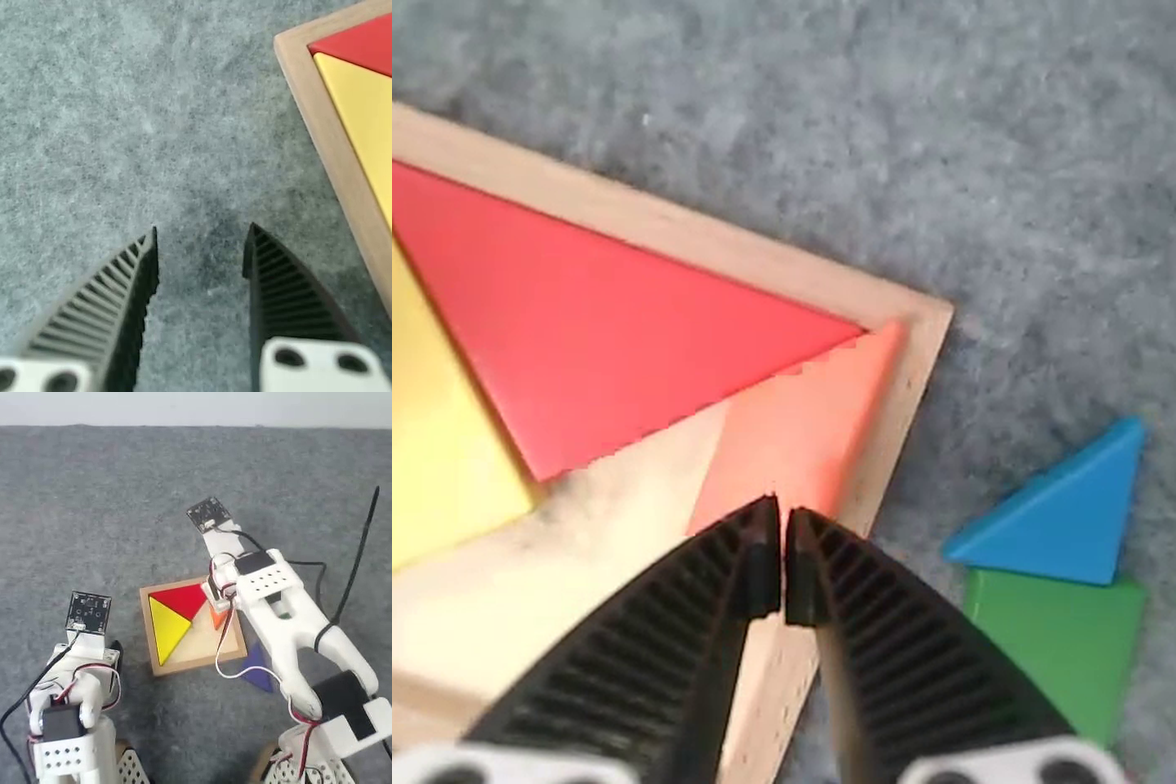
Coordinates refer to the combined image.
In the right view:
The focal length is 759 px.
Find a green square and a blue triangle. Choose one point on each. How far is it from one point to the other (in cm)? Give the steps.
Green square: at (1056, 644), depth ≈ 15.7 cm
Blue triangle: at (1056, 511), depth ≈ 15.1 cm
Gap in the image plane ≈ 2.8 cm
Depth gap = 15.7 - 15.1 = 0.6 cm
Distance = √(gap in the image plane² + depth gap²) = √(2.8² + 0.6²) = 2.9 cm
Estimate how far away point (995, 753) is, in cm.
7.6
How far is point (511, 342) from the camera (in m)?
0.142
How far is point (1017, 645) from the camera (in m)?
0.157
